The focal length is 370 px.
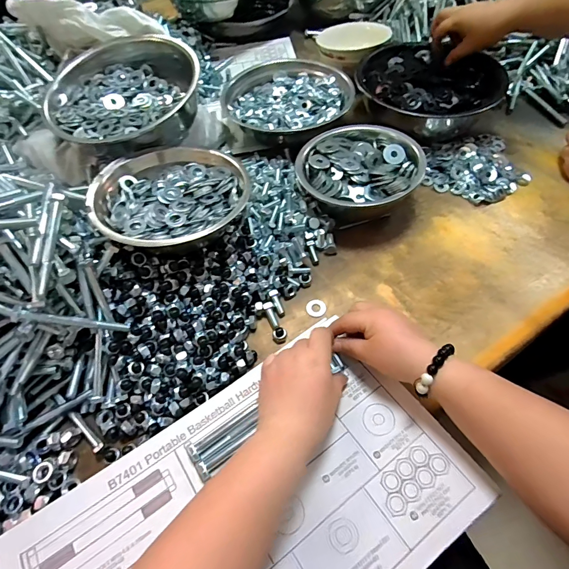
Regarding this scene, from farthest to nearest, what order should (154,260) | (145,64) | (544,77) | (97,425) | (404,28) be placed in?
(404,28) → (544,77) → (145,64) → (154,260) → (97,425)

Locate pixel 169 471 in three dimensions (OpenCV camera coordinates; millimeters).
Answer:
(-109, 177, 347)

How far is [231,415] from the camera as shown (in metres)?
0.371

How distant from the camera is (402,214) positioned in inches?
21.46

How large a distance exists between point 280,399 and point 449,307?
0.263m

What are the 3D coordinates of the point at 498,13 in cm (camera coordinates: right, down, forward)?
(33.4, -42.4, 57.4)

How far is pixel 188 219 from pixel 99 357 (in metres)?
0.181

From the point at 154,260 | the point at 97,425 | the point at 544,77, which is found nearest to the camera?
the point at 97,425

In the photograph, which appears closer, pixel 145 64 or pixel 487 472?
pixel 487 472

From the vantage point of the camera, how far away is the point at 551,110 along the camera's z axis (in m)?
0.674

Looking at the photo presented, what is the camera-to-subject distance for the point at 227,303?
42.8cm

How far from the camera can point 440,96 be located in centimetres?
59.3

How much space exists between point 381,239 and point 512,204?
21.5 centimetres

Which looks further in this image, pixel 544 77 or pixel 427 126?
pixel 544 77

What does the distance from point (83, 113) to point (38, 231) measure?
25.1 cm

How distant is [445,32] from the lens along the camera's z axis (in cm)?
63.3

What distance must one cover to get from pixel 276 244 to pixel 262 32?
76.0 cm

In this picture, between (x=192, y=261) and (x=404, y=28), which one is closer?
(x=192, y=261)

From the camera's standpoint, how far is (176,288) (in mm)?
416

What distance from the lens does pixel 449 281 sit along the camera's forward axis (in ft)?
1.563

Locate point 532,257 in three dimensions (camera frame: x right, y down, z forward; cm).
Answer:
(33.3, -3.7, 49.3)

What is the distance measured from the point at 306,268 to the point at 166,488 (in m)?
0.291

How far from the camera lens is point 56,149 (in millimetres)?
538
